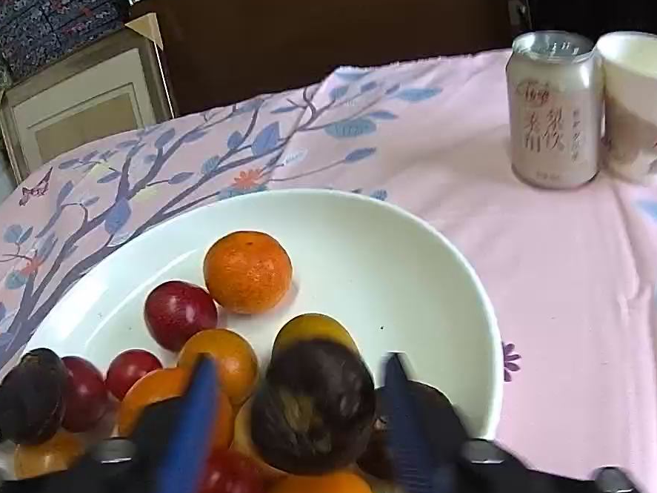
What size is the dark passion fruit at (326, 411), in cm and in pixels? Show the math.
Actual size ≈ 3.0 cm
Edge pixels: (257, 390), (371, 425)
Apparent size = √((371 − 257)² + (425 − 390)²) = 119 px
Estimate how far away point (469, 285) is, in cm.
19.1
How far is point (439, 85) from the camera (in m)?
0.408
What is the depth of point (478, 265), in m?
0.240
